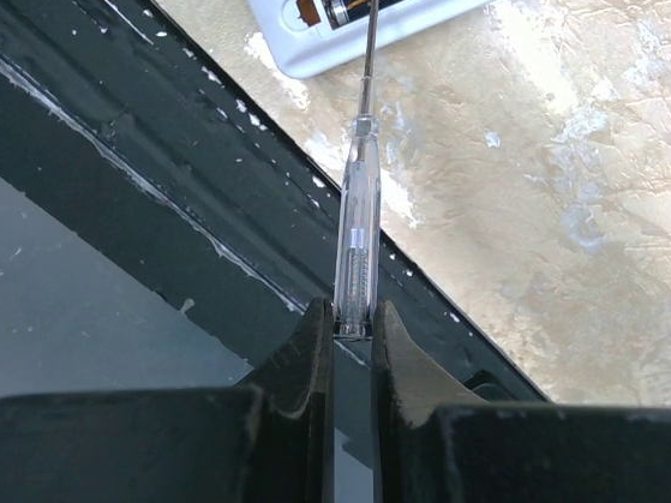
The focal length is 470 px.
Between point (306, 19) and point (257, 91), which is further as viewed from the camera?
point (257, 91)

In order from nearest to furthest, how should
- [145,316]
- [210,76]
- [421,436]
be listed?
[421,436] < [210,76] < [145,316]

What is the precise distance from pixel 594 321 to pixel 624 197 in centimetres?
8.1

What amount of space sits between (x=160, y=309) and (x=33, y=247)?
2.74 inches

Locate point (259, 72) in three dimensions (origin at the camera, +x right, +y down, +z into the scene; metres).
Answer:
(-0.034, -0.080, 0.212)

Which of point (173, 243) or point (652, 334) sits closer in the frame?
point (173, 243)

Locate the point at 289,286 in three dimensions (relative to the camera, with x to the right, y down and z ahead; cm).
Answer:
(-2.5, 1.9, 25.9)

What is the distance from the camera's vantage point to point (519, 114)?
217mm

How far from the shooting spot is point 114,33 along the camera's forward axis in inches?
7.96

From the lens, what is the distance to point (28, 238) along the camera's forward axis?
24.6 cm

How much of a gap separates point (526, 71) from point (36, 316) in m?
0.285

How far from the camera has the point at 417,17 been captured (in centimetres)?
18.3

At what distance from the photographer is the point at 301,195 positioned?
236 mm

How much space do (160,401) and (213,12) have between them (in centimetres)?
20.3

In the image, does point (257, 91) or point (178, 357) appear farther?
point (178, 357)

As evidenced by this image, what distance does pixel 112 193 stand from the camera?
23.3 cm

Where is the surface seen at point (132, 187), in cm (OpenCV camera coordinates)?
(-9.7, -3.1, 23.1)

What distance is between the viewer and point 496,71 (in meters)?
0.209

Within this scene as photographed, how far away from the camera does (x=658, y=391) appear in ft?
0.998

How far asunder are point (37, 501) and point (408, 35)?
19.5cm

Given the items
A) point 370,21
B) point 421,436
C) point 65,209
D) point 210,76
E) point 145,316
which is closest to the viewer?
point 421,436

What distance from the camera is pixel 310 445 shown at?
70 millimetres

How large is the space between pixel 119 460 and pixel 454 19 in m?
0.212
